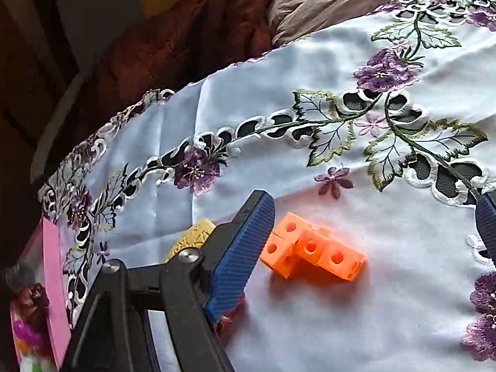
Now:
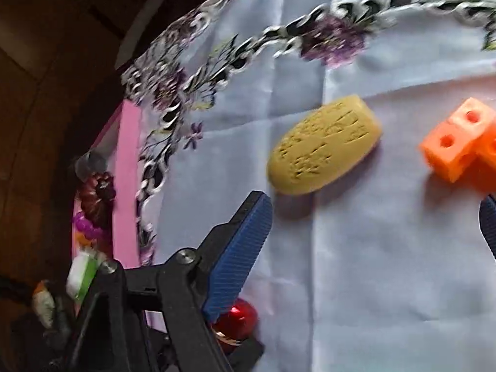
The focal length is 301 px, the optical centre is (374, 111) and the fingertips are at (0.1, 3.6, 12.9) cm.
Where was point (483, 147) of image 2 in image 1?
[300, 249]
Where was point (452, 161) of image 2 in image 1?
[276, 263]
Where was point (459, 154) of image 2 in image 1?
[281, 257]
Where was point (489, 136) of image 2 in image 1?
[304, 240]
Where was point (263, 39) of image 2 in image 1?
[146, 169]
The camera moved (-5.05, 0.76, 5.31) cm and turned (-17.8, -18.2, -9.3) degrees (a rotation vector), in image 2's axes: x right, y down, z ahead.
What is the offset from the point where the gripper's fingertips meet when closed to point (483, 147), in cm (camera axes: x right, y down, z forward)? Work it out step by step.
Match in image 1: (300, 249)
Lens distortion: too large to triangulate
Estimated depth ~ 14.2 cm
Right of the camera ~ 5.4 cm
Down from the camera ~ 1.8 cm
Offset = (right, down, depth) - fingertips = (5.4, 1.8, 14.2) - (0.1, 3.6, 12.9) = (5.3, -1.8, 1.3) cm
Is that point where the fingertips would close? no
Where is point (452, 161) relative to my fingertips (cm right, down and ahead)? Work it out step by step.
Match in image 1: (276, 263)
Lens distortion: too large to triangulate
Estimated depth ~ 13.9 cm
Right of the camera = (x - centre x) * depth / focal length = (452 - 374) * 13.9 / 301 = 3.6 cm
Down from the camera = (y - centre y) * depth / focal length = (161 - 111) * 13.9 / 301 = 2.3 cm
Offset = (right, down, depth) - fingertips = (3.6, 2.3, 13.9) - (0.1, 3.6, 12.9) = (3.5, -1.3, 1.0) cm
Is that point where the fingertips would close? maybe
